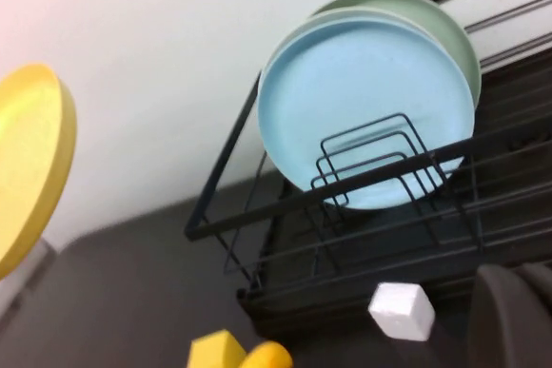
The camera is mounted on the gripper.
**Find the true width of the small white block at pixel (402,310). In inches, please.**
1.9 inches

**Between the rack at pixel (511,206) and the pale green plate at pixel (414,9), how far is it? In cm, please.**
18.8 centimeters

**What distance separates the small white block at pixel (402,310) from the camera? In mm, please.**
418 millimeters

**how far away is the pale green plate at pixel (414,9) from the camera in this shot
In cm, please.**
50.9 centimeters

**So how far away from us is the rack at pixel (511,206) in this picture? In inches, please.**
18.2 inches

